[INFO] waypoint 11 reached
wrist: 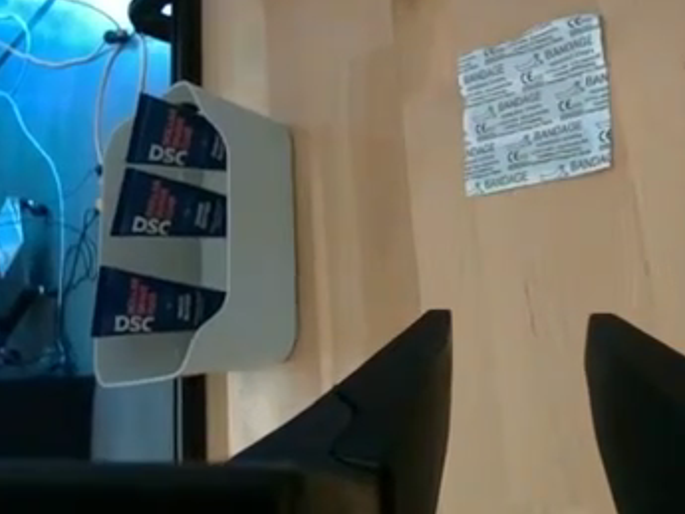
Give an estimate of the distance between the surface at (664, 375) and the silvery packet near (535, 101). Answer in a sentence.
Going straight from the surface at (664, 375) to the silvery packet near (535, 101) covers 27.5 centimetres.

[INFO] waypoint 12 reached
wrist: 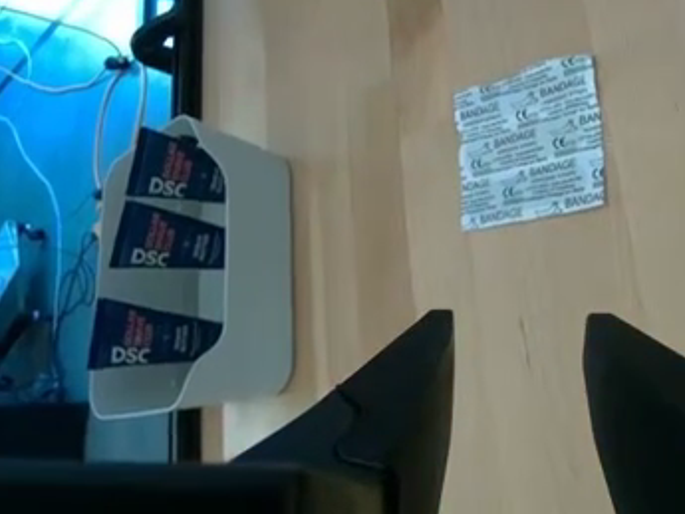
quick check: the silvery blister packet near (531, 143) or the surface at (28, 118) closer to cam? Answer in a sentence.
Of the surface at (28, 118) and the silvery blister packet near (531, 143), the one nearer the lens is the silvery blister packet near (531, 143).

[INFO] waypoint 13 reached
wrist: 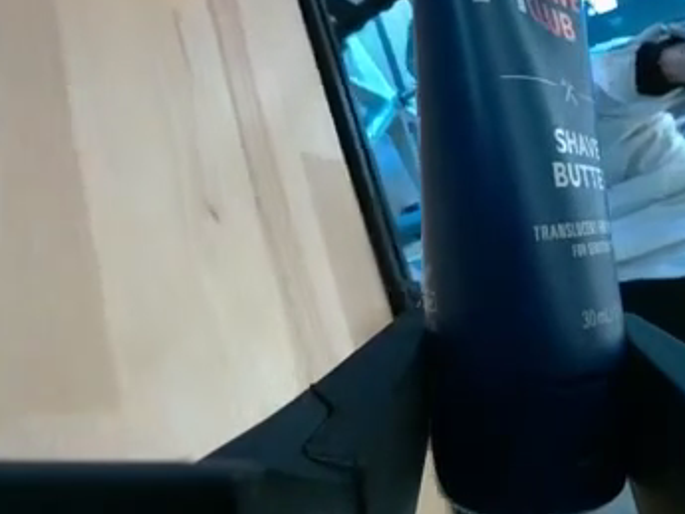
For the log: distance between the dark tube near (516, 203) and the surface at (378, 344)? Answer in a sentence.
The straight-line distance between the dark tube near (516, 203) and the surface at (378, 344) is 2.7 centimetres.

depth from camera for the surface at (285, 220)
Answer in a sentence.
The camera sees the surface at (285, 220) at a depth of 37.0 centimetres.

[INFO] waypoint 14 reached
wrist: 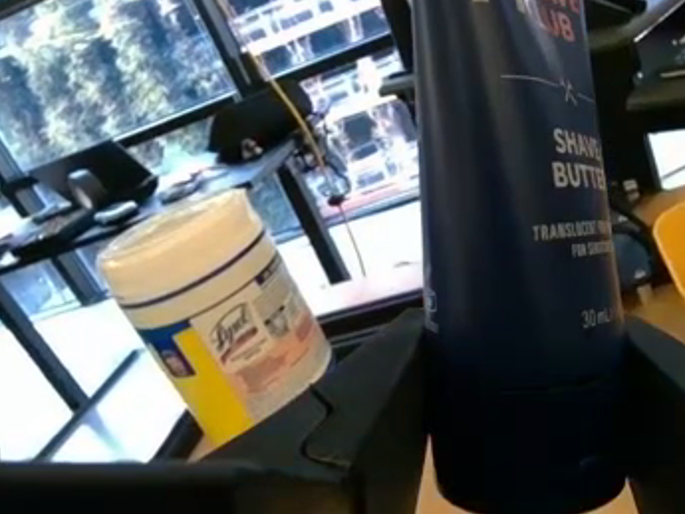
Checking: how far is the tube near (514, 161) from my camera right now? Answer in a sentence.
From the look of it, the tube near (514, 161) is 8.3 centimetres from the camera.

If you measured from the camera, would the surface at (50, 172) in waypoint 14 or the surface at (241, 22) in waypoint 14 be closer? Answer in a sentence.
Of the surface at (50, 172) in waypoint 14 and the surface at (241, 22) in waypoint 14, the lower depth value goes to the surface at (50, 172) in waypoint 14.

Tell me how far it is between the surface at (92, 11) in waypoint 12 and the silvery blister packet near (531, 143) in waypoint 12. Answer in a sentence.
distance from the surface at (92, 11) in waypoint 12 to the silvery blister packet near (531, 143) in waypoint 12 is roughly 352.0 centimetres

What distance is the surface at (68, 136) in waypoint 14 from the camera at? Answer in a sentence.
The surface at (68, 136) in waypoint 14 has a depth from the camera of 383.2 centimetres.

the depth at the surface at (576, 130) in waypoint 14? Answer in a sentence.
The surface at (576, 130) in waypoint 14 has a depth from the camera of 8.6 centimetres.

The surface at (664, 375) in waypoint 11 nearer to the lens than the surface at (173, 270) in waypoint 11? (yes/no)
Yes.

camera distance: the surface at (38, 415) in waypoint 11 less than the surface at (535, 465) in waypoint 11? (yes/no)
No.

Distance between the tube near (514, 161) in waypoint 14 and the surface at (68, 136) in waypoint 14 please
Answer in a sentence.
From the tube near (514, 161) in waypoint 14 to the surface at (68, 136) in waypoint 14 it is 409.6 centimetres.

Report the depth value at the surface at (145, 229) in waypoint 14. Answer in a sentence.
The depth of the surface at (145, 229) in waypoint 14 is 46.6 centimetres.

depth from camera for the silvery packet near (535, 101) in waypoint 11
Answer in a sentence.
From where the picture was taken, the silvery packet near (535, 101) in waypoint 11 is about 32.4 centimetres away.

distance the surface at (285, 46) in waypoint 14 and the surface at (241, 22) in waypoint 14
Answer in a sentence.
Between the surface at (285, 46) in waypoint 14 and the surface at (241, 22) in waypoint 14, the distance is 24.3 centimetres.

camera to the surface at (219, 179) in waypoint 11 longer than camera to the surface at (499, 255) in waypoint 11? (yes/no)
Yes.

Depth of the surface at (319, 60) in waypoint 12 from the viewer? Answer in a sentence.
From the lens, the surface at (319, 60) in waypoint 12 is about 48.8 centimetres away.

